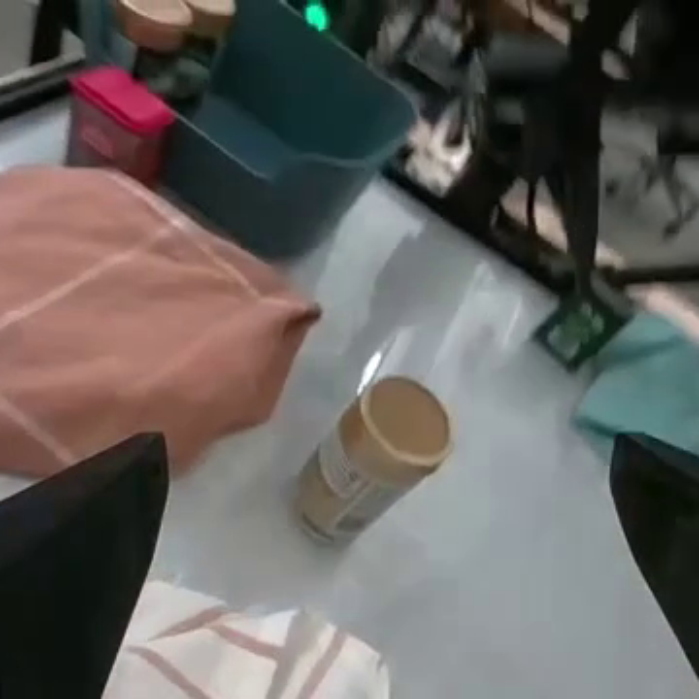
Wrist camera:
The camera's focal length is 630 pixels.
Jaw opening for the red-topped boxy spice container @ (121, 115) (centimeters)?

For the red-topped boxy spice container @ (121, 115), the width is 6.9 cm.

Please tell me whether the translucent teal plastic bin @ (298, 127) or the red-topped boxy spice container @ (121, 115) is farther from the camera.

Between the red-topped boxy spice container @ (121, 115) and the translucent teal plastic bin @ (298, 127), the one that lies farther from the camera is the translucent teal plastic bin.

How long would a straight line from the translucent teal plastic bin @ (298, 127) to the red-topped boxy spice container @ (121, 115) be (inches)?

The red-topped boxy spice container @ (121, 115) lies at a distance from the translucent teal plastic bin @ (298, 127) of about 9.0 in.

